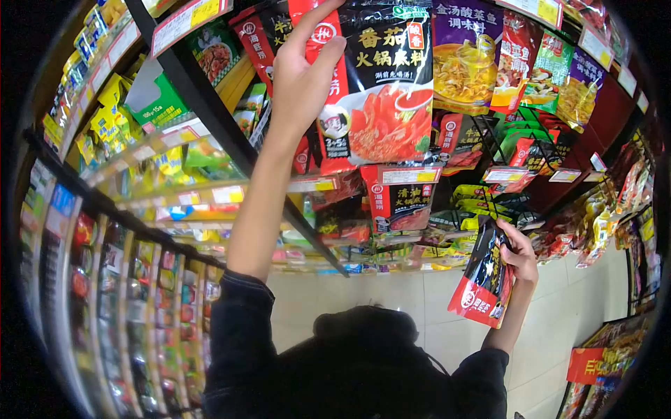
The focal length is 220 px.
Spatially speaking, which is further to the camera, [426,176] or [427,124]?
[426,176]

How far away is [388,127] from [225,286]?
0.322 meters

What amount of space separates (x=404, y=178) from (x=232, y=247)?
279mm

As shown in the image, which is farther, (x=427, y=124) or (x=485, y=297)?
(x=485, y=297)

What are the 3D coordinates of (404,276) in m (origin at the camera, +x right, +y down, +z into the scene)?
(0.435, 0.495, 1.405)

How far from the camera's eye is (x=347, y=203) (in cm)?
72.2

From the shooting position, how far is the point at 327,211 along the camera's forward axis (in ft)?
2.351

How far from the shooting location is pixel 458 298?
0.246m

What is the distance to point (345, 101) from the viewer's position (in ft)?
0.709

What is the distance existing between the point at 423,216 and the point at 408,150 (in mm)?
269

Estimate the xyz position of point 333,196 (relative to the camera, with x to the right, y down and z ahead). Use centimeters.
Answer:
(-2.4, -2.2, 56.5)

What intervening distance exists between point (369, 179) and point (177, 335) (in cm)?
145.9

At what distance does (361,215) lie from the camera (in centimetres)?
75.3

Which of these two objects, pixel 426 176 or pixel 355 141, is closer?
pixel 355 141

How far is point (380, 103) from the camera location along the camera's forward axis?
0.214m

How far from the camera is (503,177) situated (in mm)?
302

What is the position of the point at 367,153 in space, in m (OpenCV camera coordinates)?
(0.030, -0.063, 0.255)

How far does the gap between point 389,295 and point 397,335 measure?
1.006 meters

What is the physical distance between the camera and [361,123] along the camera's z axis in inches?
9.09

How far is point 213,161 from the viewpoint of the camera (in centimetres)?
37.5

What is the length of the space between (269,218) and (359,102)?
175 mm
